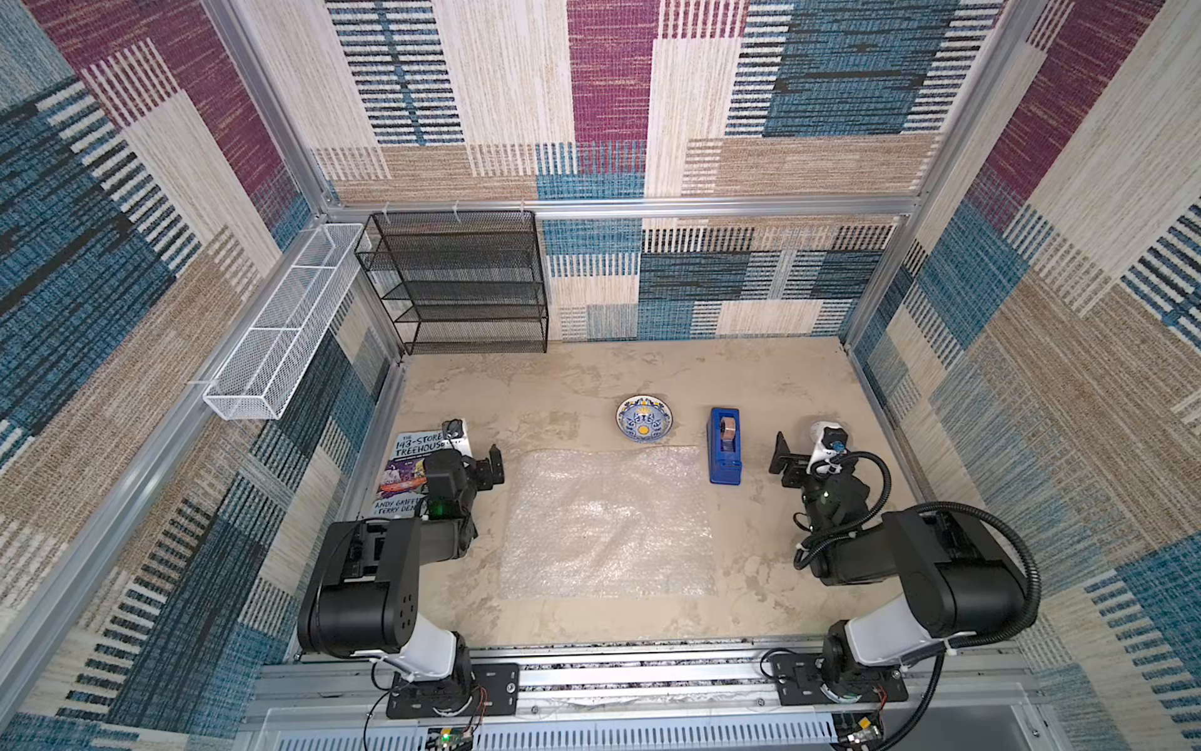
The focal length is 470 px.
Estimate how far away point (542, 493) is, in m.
0.957
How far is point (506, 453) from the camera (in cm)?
103.1
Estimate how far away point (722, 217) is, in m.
1.010
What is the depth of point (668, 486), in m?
0.978
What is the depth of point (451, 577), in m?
0.867
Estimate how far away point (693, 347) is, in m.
1.242
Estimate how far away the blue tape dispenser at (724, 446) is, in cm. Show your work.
Opposite edges: (723, 407), (725, 484)
Real size ~ 16.0 cm
Size in the image = sqrt((725 - 723)**2 + (484 - 407)**2) = 77 px
Distance = focal length * real size / size in the image = 470 * 16.0 / 77 = 97.7 cm
